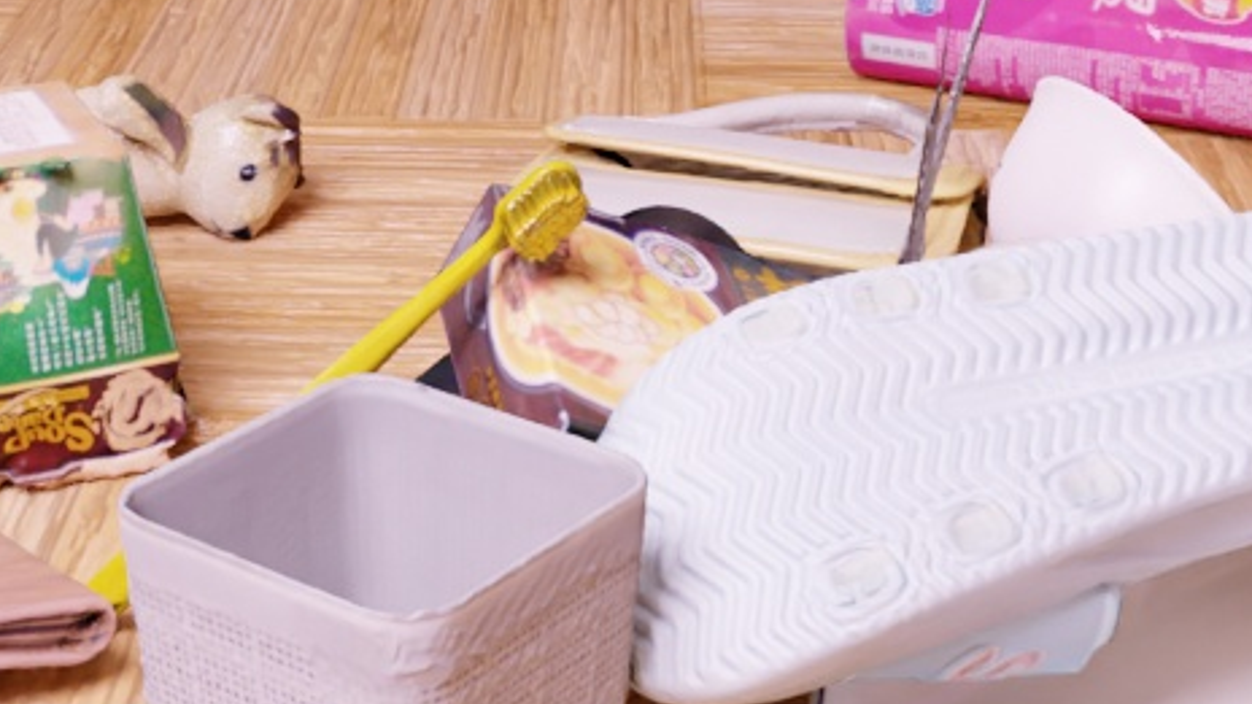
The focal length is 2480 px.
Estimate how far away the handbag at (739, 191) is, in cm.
90.5
